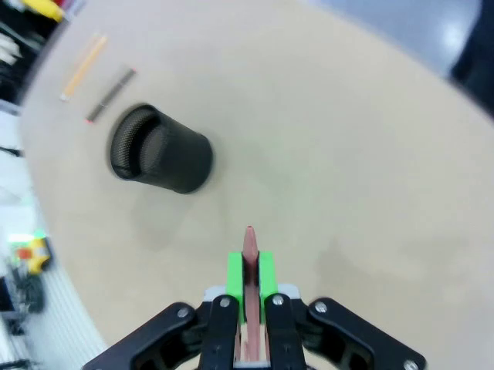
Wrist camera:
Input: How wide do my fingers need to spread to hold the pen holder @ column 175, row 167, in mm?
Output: 72 millimeters
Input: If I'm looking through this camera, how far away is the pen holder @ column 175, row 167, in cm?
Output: 28.6 centimeters
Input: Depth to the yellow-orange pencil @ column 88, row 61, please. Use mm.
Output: 500 millimeters
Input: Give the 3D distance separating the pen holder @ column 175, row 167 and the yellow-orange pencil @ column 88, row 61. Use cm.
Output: 43.9 centimeters
